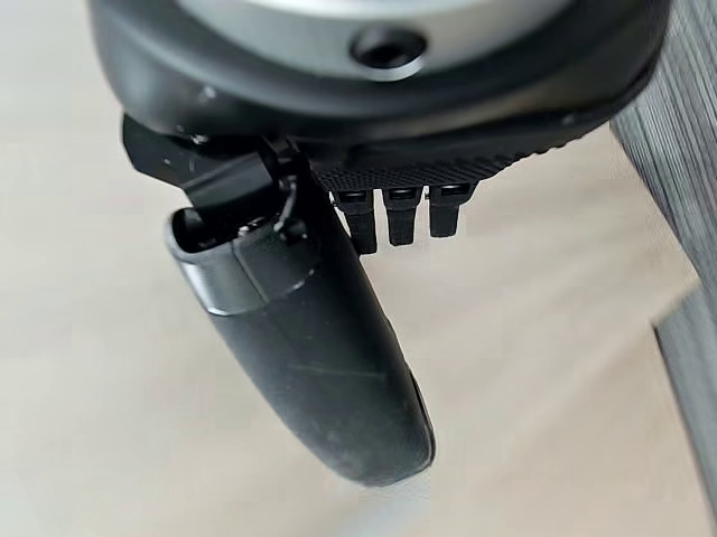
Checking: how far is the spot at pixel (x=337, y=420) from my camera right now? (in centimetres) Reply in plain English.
The spot at pixel (x=337, y=420) appears at a camera distance of 6.8cm.
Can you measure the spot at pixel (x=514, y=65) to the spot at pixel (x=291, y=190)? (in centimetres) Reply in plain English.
The distance from the spot at pixel (x=514, y=65) to the spot at pixel (x=291, y=190) is 3.9cm.
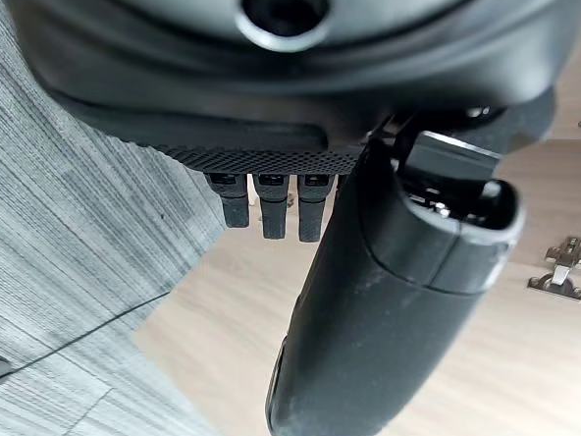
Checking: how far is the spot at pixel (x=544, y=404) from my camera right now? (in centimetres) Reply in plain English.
The spot at pixel (x=544, y=404) appears at a camera distance of 31.8cm.
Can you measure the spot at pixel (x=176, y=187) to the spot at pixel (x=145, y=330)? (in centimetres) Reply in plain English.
The distance from the spot at pixel (x=176, y=187) to the spot at pixel (x=145, y=330) is 33.7cm.
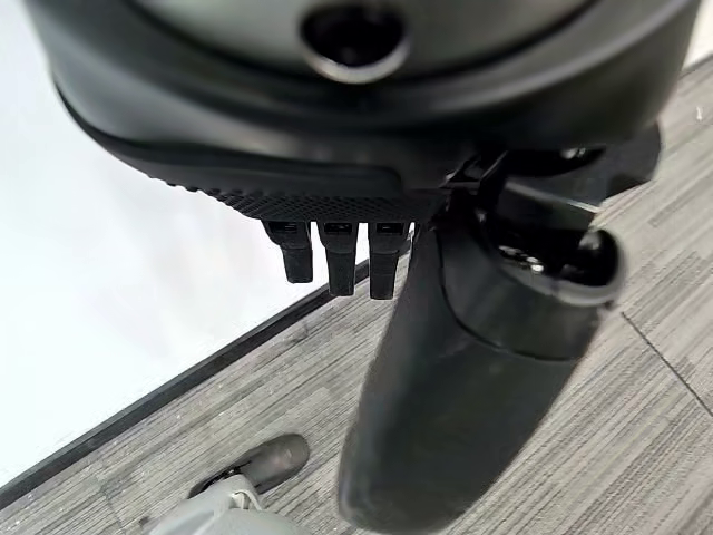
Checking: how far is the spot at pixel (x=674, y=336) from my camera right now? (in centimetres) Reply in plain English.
The spot at pixel (x=674, y=336) appears at a camera distance of 71.2cm.
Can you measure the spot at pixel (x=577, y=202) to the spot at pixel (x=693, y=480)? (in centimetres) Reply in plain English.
The distance from the spot at pixel (x=577, y=202) to the spot at pixel (x=693, y=480) is 86.8cm.
